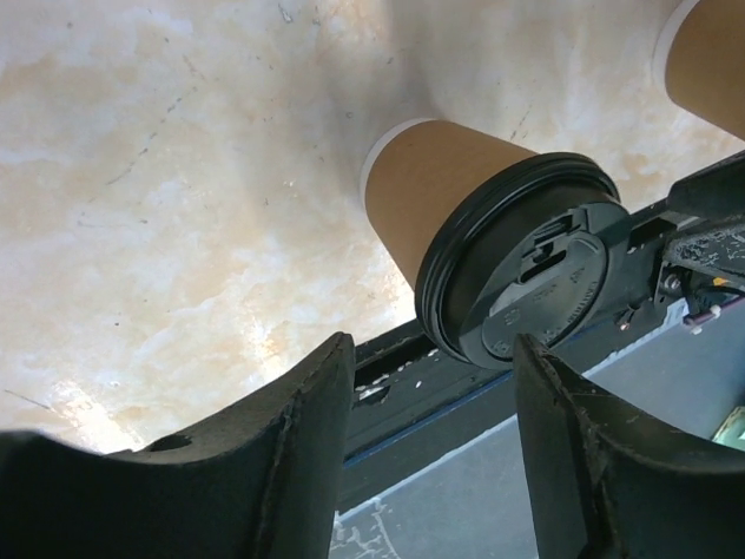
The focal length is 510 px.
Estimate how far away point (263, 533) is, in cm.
6.5
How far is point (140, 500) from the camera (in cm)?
4.4
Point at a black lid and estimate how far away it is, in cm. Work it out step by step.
Location: (519, 258)
Endpoints: (447, 351), (600, 170)
Apparent size = √((600 − 447)² + (351 − 170)²) = 237 px
Physical size ≈ 8.2 cm
Depth = focal length × physical size ÷ apparent size = 510 × 8.2 ÷ 237 = 17.6 cm
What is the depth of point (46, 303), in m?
0.20
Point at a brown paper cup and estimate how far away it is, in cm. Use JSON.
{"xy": [734, 34], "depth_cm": 24.9}
